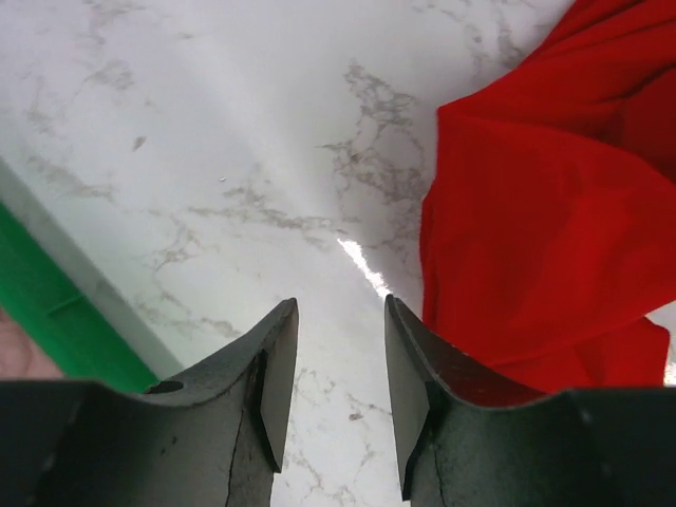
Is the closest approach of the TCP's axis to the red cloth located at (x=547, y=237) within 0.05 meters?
no
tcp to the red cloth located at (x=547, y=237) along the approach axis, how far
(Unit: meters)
0.040
